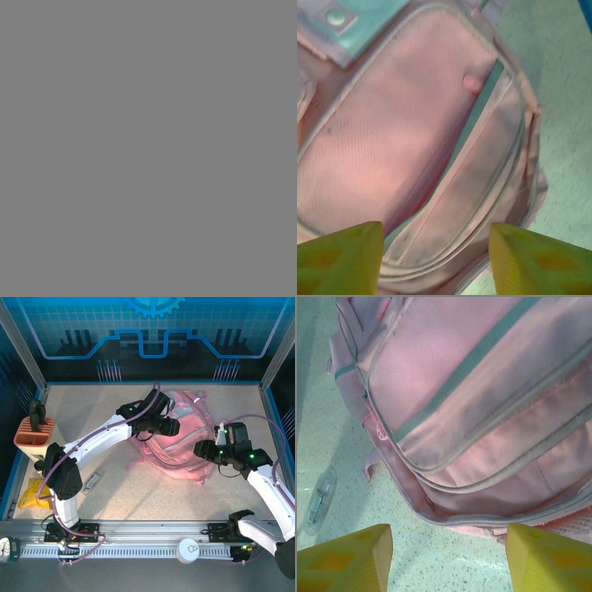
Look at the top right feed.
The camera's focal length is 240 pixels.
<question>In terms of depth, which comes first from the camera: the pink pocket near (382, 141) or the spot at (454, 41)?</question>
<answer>The pink pocket near (382, 141)</answer>
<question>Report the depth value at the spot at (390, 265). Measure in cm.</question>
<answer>18.7 cm</answer>
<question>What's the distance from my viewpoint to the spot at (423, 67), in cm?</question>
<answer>21.0 cm</answer>
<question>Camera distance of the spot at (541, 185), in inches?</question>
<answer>10.7 in</answer>
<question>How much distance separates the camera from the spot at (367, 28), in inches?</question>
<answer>8.0 in</answer>
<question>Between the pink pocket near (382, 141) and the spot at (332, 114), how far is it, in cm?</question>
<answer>4.2 cm</answer>
